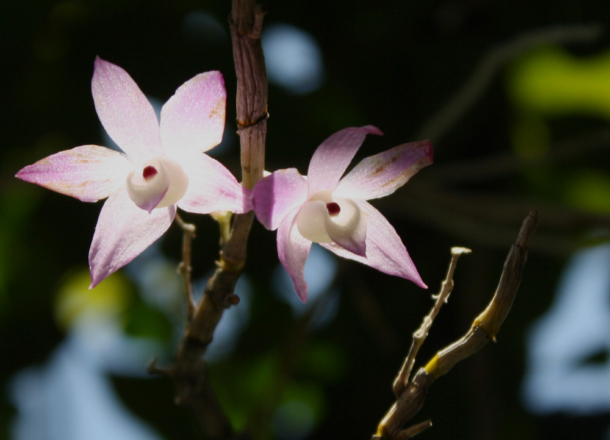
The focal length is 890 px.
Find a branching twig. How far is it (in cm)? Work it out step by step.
Position in the image: (427, 323)
Opposite edges: (394, 393), (463, 247)
Size in pixels = sqrt((463 - 394)^2 + (393 - 247)^2) = 161 px
True size ≈ 3.1 cm
Distance from the camera = focal length * true size / size in pixels = 890 * 3.1 / 161 = 17.1 cm
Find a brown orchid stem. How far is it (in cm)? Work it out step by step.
Position in the image: (462, 344)
Opposite edges: (387, 439), (537, 218)
Size in pixels = sqrt((537 - 387)^2 + (439 - 218)^2) = 267 px
True size ≈ 4.9 cm
Distance from the camera = focal length * true size / size in pixels = 890 * 4.9 / 267 = 16.3 cm
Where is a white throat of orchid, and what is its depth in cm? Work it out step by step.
Position in the image: (327, 218)
Opposite edges: (296, 220), (361, 215)
Size in pixels = sqrt((361 - 296)^2 + (220 - 215)^2) = 65 px
True size ≈ 1.2 cm
Distance from the camera = focal length * true size / size in pixels = 890 * 1.2 / 65 = 16.4 cm
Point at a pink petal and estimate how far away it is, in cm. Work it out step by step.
Position in the image: (80, 172)
Opposite edges: (15, 175), (132, 168)
Size in pixels = sqrt((132 - 15)^2 + (175 - 168)^2) = 117 px
True size ≈ 2.1 cm
Distance from the camera = focal length * true size / size in pixels = 890 * 2.1 / 117 = 16.0 cm
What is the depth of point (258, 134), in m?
0.156
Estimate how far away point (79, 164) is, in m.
0.163
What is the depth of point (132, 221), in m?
0.165
